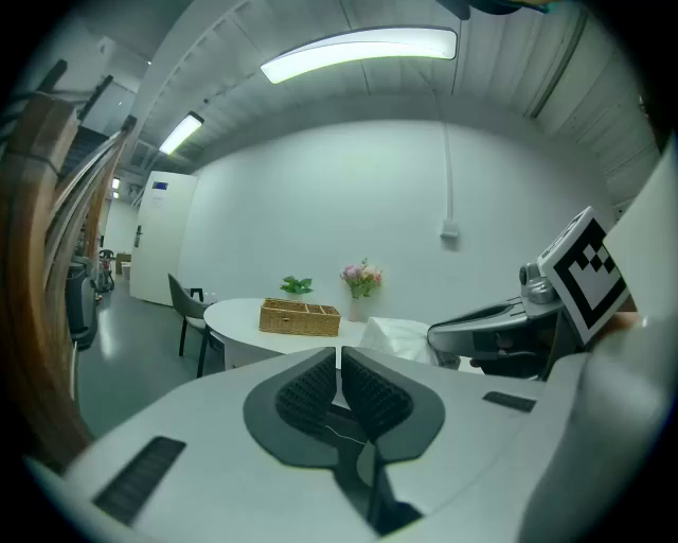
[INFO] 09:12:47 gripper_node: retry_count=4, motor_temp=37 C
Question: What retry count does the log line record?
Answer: 4 retries

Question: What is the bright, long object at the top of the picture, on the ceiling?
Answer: It is a ceiling light that is switched on.

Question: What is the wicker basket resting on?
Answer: A white table

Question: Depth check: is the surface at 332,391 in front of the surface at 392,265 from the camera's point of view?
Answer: Yes

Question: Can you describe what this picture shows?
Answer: A fisheye view past a dark two-fingered gripper shows a white-walled room with a table holding a wicker basket and flowers, a chair, an open door on the left, and another gripper device with a black-and-white marker on the right.

